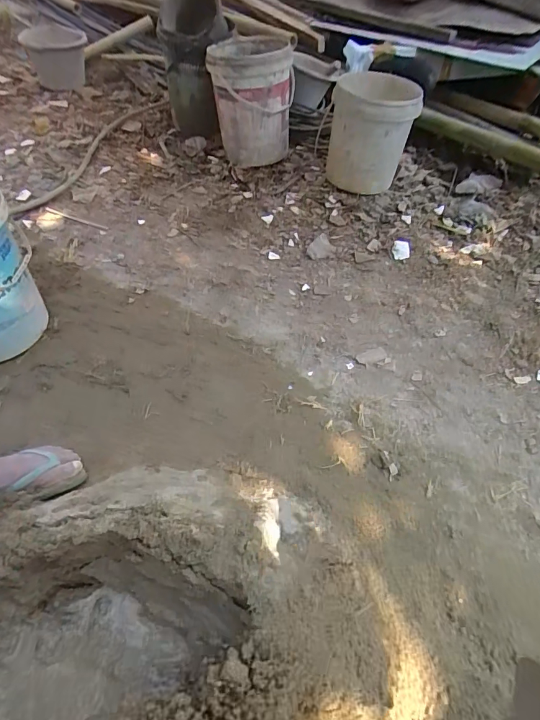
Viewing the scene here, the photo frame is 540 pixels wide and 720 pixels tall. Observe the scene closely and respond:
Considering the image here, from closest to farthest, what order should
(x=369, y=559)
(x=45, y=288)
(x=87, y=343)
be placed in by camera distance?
(x=369, y=559) < (x=87, y=343) < (x=45, y=288)

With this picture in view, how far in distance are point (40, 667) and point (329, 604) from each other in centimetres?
42.5

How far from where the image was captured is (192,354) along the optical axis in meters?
1.129

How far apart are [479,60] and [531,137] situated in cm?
38.5

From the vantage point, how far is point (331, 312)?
4.197ft

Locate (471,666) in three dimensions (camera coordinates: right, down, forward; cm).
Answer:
(33.7, 51.3, 71.0)

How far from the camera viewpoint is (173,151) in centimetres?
196.3

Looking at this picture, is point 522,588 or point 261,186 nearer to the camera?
point 522,588

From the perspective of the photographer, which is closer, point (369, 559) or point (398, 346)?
point (369, 559)

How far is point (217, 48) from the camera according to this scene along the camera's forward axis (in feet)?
5.330

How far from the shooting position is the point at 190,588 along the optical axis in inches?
23.04

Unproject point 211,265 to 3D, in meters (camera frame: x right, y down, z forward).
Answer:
(-0.189, -0.308, 1.380)

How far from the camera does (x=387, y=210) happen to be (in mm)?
1564

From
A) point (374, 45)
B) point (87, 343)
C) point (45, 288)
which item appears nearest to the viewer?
point (87, 343)

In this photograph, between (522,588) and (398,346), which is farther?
(398,346)

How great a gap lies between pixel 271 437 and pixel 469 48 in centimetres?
167.4

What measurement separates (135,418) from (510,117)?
77.38 inches

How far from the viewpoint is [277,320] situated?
122.7 cm

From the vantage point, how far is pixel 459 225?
1534 mm

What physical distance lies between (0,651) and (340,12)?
2.476m

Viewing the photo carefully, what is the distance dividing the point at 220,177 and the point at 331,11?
97.6 cm

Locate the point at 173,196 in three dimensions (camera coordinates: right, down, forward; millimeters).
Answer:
(-388, -657, 1703)

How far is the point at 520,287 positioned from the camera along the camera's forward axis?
1.370 m
